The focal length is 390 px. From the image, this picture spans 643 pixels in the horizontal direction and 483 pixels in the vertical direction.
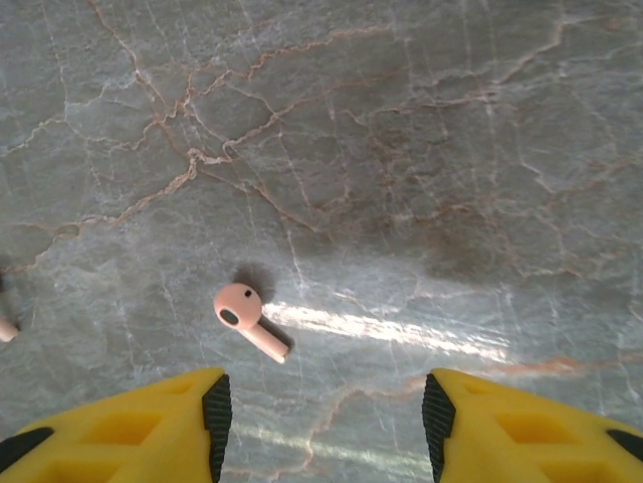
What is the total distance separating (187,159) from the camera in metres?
0.124

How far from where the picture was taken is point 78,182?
134 millimetres

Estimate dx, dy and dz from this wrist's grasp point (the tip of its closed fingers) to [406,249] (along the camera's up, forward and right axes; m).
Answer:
(0.032, 0.026, 0.024)

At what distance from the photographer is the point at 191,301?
0.139 meters

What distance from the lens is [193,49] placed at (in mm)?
114

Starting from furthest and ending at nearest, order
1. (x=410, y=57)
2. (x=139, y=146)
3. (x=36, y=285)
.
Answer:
(x=36, y=285)
(x=139, y=146)
(x=410, y=57)

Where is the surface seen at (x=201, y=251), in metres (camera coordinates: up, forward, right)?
(-0.004, 0.133, -0.042)

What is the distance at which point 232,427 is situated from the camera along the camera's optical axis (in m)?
0.153

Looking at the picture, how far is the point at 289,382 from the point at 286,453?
0.108 feet

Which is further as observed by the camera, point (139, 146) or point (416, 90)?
point (139, 146)

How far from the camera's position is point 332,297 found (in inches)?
5.06

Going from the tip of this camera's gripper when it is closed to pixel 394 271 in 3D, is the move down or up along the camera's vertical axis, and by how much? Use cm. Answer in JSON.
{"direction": "up", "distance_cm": 2.5}

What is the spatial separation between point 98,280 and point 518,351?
0.484 feet

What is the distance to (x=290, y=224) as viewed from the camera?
0.406ft

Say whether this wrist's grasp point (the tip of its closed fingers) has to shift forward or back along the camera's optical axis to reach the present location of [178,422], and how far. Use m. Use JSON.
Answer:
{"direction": "back", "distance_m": 0.028}

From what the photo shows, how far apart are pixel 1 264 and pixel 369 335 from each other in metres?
0.144

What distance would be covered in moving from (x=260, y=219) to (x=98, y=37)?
0.073 m

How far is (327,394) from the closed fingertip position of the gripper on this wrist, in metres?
0.051

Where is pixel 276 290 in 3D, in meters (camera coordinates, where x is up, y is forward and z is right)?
(-0.017, 0.132, -0.016)

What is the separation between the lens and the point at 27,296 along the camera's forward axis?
15.4 cm

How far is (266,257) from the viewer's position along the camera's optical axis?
0.129 metres

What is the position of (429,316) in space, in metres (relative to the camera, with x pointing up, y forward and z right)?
(-0.025, 0.124, 0.033)

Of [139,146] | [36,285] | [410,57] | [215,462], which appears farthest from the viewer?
[36,285]

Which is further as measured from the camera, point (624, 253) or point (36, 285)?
point (36, 285)

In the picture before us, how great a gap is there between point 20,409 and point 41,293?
0.211ft

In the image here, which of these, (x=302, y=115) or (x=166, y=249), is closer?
(x=302, y=115)

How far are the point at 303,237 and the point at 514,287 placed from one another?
0.065 m
